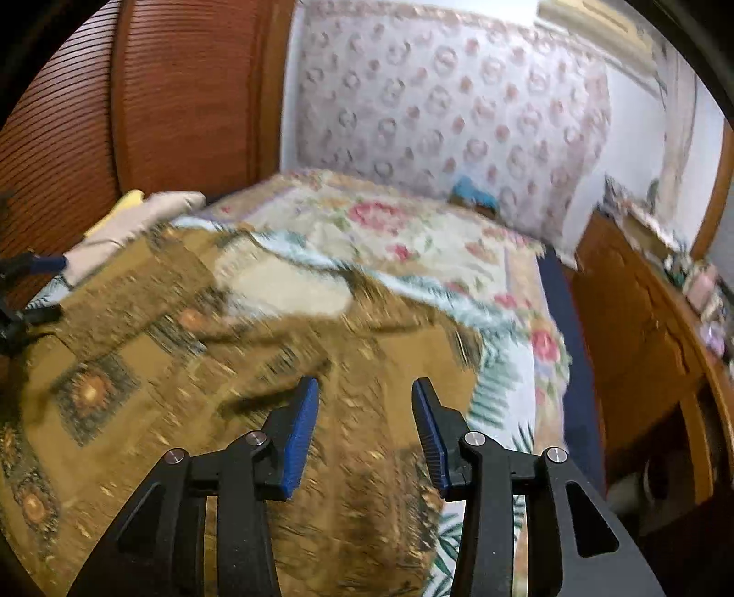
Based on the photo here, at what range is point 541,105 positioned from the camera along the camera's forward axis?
3.922ft

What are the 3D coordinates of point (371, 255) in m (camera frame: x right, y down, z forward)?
(0.016, -0.184, 0.877)

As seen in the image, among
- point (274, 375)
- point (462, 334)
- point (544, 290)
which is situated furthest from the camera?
point (544, 290)

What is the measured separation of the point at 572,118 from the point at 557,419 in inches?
73.81

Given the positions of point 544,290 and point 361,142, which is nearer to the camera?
point 544,290

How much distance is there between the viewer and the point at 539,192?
156.6 cm

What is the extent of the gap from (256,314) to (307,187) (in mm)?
1141

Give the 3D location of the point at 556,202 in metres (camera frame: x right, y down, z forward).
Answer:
(1.327, -0.777, 1.549)

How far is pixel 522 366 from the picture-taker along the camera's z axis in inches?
10.78

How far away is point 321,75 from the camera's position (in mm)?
1531

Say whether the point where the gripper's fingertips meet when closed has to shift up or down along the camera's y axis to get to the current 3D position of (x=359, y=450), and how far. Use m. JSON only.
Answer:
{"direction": "down", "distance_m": 0.066}

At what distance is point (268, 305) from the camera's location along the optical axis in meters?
0.29

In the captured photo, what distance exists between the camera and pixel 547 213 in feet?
5.31

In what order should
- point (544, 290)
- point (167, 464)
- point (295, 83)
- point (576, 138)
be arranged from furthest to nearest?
point (295, 83), point (576, 138), point (544, 290), point (167, 464)

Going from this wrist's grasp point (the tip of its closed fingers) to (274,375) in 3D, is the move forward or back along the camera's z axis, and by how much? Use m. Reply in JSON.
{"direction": "forward", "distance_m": 0.103}

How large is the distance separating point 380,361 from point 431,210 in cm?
116.2

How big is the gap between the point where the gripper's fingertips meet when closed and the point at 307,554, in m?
0.12

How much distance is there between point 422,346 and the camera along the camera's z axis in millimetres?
280

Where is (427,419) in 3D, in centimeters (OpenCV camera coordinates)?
(2.0, 3.5, 8.9)

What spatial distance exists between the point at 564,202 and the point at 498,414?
6.584 ft

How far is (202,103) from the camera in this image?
72.1 cm

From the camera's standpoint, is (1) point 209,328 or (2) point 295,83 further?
(2) point 295,83

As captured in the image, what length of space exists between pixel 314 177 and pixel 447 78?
3.844 ft

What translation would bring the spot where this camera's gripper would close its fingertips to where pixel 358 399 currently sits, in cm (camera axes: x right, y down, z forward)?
(-0.8, 3.5, 10.0)

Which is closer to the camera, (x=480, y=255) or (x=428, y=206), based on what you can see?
(x=480, y=255)

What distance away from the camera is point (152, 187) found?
0.71 metres

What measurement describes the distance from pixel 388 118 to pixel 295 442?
211.4 centimetres
